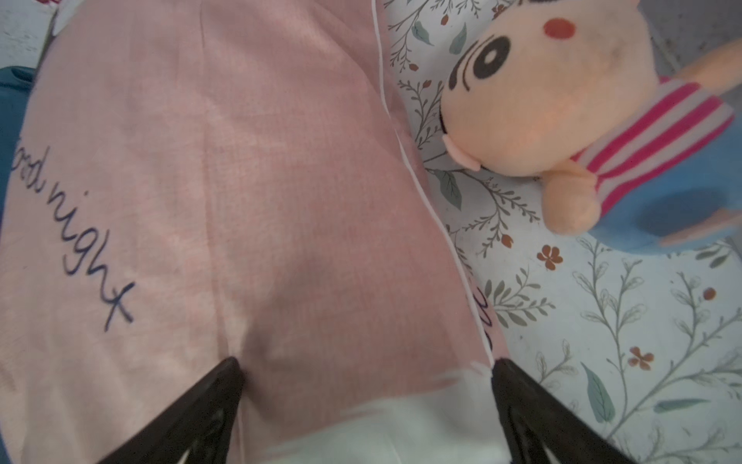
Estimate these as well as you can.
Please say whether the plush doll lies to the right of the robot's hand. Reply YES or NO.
YES
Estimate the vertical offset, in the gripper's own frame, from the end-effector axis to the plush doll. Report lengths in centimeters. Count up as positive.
8.0
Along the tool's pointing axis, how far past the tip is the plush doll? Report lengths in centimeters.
8.4
